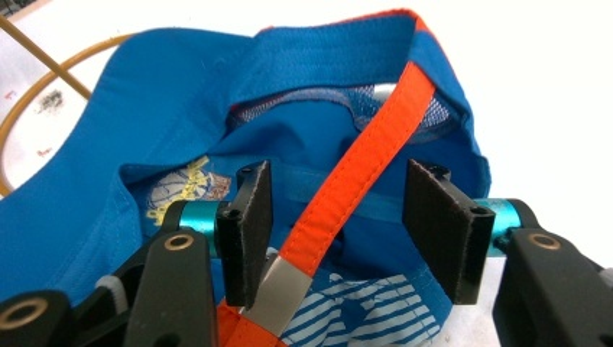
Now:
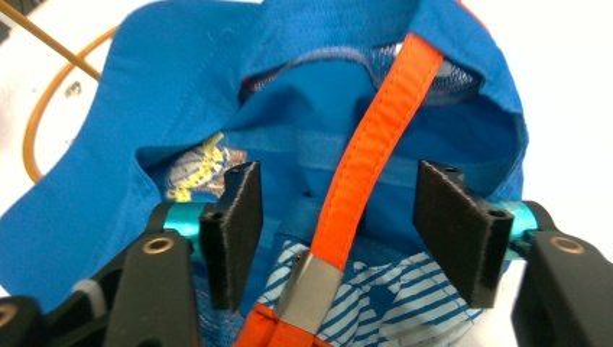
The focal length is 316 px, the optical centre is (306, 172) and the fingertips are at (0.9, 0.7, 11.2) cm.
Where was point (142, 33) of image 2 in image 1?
[138, 57]
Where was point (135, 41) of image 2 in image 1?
[130, 64]
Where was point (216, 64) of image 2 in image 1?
[206, 90]
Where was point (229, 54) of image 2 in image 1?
[220, 81]
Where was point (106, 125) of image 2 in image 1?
[90, 141]
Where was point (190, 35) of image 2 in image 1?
[186, 62]
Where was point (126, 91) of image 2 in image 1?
[115, 110]
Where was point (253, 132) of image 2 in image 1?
[239, 160]
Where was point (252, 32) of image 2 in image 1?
[243, 63]
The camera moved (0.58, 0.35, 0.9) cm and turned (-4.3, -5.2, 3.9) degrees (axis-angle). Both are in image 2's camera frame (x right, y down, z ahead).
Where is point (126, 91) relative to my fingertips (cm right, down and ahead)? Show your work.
Same point in image 1: (115, 110)
Lens distortion: small
Without the rotation = (115, 110) rotated by (4.3, 5.2, -3.9) degrees = (145, 101)
Disparity in x = 145 - 126 = 19 px
Pixels from centre = 145 - 306 = -161 px
Depth = (focal length * move right - pixels from centre * move ahead) / disparity = (316 * 0.58 - (-161) * 0.9) / 19 = (183.28 - (-144.9)) / 19 = 328.18 / 19 = 17.3 cm
Right of the camera ≈ -10.0 cm
Down from the camera ≈ -4.5 cm
From the fingertips = (right, down, depth) - fingertips = (-10.0, -4.5, 17.3) - (0.9, 0.7, 11.2) = (-10.9, -5.2, 6.1) cm
If I closed now, would that point be between the fingertips? no
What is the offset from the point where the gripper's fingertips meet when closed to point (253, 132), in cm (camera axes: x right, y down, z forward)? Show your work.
Same point in image 1: (239, 160)
Lens distortion: small
Without the rotation = (239, 160) rotated by (4.3, 5.2, -3.9) degrees = (267, 140)
Disparity in x = 267 - 253 = 14 px
Pixels from centre = 267 - 306 = -39 px
Depth = (focal length * move right - pixels from centre * move ahead) / disparity = (316 * 0.58 - (-39) * 0.9) / 14 = (183.28 - (-35.1)) / 14 = 218.38 / 14 = 15.6 cm
Right of the camera = (x - centre x) * depth / focal length = (253 - 306) * 15.6 / 316 = -2.6 cm
Down from the camera = (y - centre y) * depth / focal length = (132 - 172) * 15.6 / 316 = -2.0 cm
From the fingertips = (right, down, depth) - fingertips = (-2.6, -2.0, 15.6) - (0.9, 0.7, 11.2) = (-3.5, -2.7, 4.4) cm
If I closed now, would that point be between the fingertips? no
